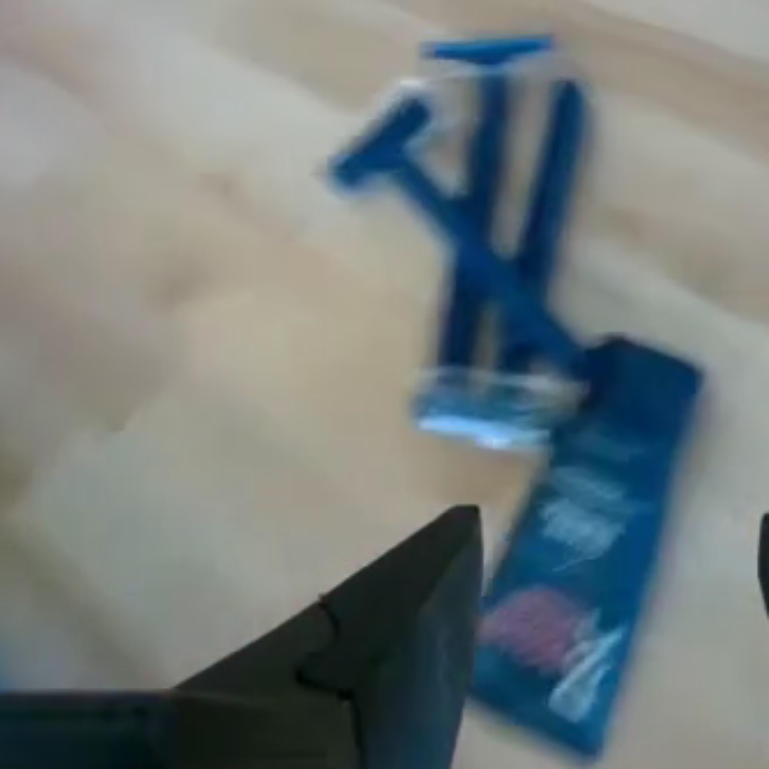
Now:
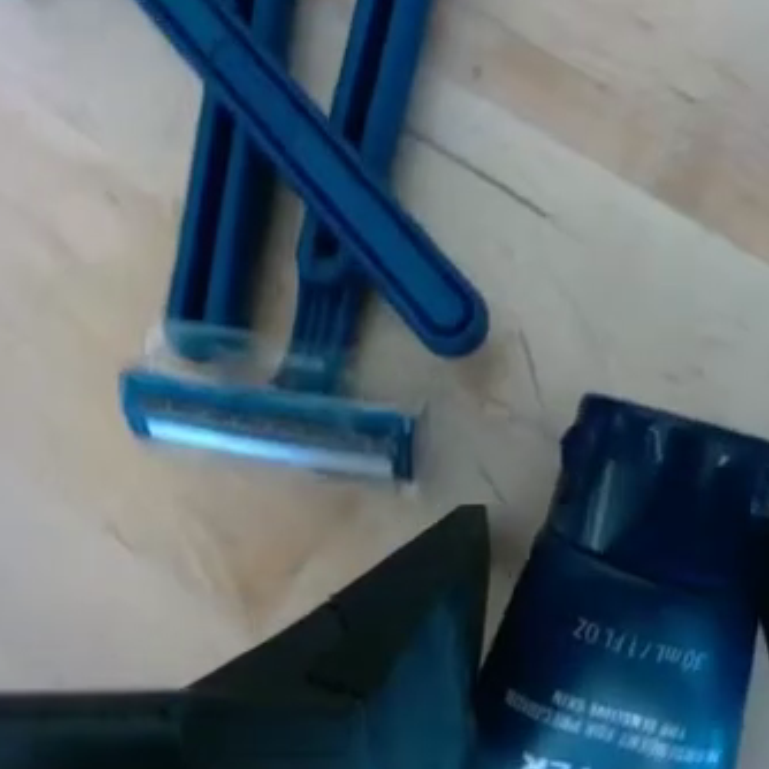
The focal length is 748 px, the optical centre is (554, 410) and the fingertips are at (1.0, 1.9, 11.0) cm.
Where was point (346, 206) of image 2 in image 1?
[518, 308]
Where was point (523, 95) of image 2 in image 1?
[621, 241]
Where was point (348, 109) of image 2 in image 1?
[522, 255]
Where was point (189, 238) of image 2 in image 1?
[444, 325]
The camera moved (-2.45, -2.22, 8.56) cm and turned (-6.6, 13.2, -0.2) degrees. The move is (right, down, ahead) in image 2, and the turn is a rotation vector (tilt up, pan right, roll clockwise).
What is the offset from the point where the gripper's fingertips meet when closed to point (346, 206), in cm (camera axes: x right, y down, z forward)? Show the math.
Same point in image 1: (518, 308)
Lens distortion: small
Without the rotation = (518, 308) rotated by (6.6, -13.2, 0.2) degrees = (338, 212)
Shift in x = 338 - 346 = -8 px, too small to triangulate
Depth by eye ~ 9.6 cm
Right of the camera = (x - centre x) * depth / focal length = (346 - 554) * 9.6 / 748 = -2.7 cm
Down from the camera = (y - centre y) * depth / focal length = (206 - 410) * 9.6 / 748 = -2.6 cm
Offset = (right, down, depth) - fingertips = (-2.7, -2.6, 9.6) - (1.0, 1.9, 11.0) = (-3.7, -4.5, -1.4) cm
If I closed now, would that point be between the fingertips? no
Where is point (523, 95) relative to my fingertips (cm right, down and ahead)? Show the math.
Same point in image 1: (621, 241)
Lens distortion: small
Without the rotation = (621, 241) rotated by (6.6, -13.2, 0.2) degrees = (448, 146)
Shift in x = 448 - 523 = -75 px
Pixels from centre = 448 - 554 = -106 px
Depth = (focal length * move right - pixels from centre * move ahead) / shift = (748 * (-2.45) - (-106) * 8.56) / (-75) = (-1832.6 - (-907.36)) / (-75) = -925.24 / (-75) = 12.3 cm
Right of the camera = (x - centre x) * depth / focal length = (523 - 554) * 12.3 / 748 = -0.5 cm
Down from the camera = (y - centre y) * depth / focal length = (95 - 410) * 12.3 / 748 = -5.2 cm
Offset = (right, down, depth) - fingertips = (-0.5, -5.2, 12.3) - (1.0, 1.9, 11.0) = (-1.5, -7.1, 1.3) cm
If I closed now, would that point be between the fingertips? no
